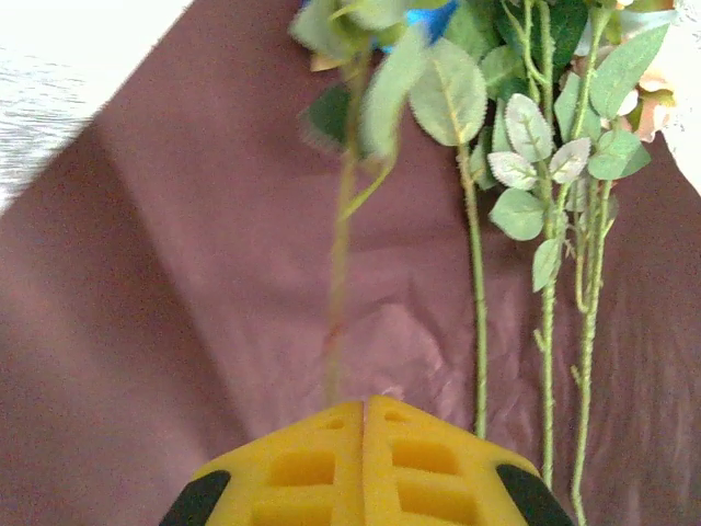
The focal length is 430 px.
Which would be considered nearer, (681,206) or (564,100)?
(564,100)

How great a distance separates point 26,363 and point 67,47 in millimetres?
130

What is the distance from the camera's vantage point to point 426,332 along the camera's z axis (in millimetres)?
246

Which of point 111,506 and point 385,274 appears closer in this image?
point 111,506

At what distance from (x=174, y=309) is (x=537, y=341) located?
0.219 metres

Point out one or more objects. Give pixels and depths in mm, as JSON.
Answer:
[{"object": "paper", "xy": [165, 308], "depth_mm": 191}, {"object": "blue-headed flower", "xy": [337, 264], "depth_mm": 224}]

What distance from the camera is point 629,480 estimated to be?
312 mm

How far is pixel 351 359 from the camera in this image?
22.8cm

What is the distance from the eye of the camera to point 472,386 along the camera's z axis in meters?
0.260

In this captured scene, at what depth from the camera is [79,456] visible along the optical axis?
0.582 ft

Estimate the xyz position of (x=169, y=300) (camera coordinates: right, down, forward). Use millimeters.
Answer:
(-83, 17, 191)

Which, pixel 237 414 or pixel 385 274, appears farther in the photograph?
pixel 385 274

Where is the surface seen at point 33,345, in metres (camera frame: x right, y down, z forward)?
(-0.130, 0.033, 0.170)

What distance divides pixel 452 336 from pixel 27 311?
0.209 meters

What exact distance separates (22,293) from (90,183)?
0.051 m

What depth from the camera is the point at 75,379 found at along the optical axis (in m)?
0.177

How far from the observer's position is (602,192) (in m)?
0.272

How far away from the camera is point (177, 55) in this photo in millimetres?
192
